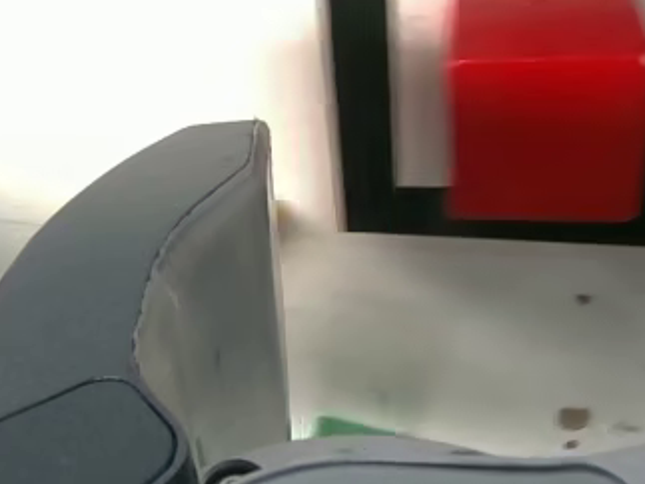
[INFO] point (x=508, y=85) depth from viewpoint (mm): 160
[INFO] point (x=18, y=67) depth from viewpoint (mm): 225
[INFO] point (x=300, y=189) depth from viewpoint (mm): 236
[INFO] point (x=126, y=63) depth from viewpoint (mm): 218
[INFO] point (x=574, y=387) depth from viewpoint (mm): 268
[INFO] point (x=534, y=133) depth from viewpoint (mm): 166
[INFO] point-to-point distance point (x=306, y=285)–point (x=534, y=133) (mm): 113
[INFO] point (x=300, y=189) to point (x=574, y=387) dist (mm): 115
